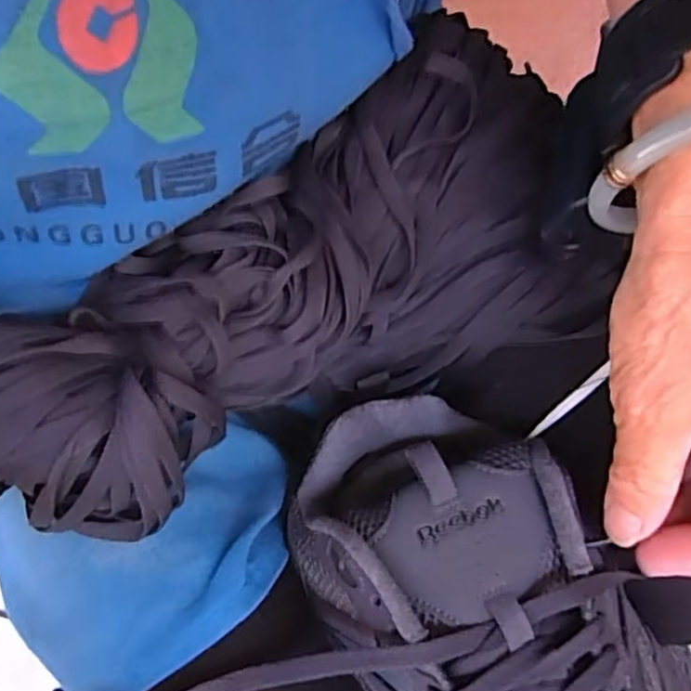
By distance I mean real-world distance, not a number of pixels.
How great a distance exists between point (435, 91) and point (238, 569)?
0.23 meters

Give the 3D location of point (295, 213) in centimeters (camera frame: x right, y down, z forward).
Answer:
(-2.2, -5.1, 28.2)

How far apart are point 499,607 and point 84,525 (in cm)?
16.1

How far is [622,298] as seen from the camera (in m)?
0.22

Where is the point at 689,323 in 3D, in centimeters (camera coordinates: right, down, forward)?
(9.9, -0.4, 20.6)

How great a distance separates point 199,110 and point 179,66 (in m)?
0.02

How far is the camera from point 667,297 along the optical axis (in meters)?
0.21

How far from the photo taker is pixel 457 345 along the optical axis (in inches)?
12.60

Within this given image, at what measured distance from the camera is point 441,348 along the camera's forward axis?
32.2 cm

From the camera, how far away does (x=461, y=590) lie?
23.7 cm

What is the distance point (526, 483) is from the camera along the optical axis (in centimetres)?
25.9

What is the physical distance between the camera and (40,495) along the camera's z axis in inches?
9.37

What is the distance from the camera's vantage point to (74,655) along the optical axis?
10.00 inches

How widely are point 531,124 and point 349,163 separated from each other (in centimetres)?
9.0

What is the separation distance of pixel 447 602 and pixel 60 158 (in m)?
0.20

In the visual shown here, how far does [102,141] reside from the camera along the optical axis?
223 mm

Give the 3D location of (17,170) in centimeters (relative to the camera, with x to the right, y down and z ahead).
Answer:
(-11.1, -5.6, 22.4)
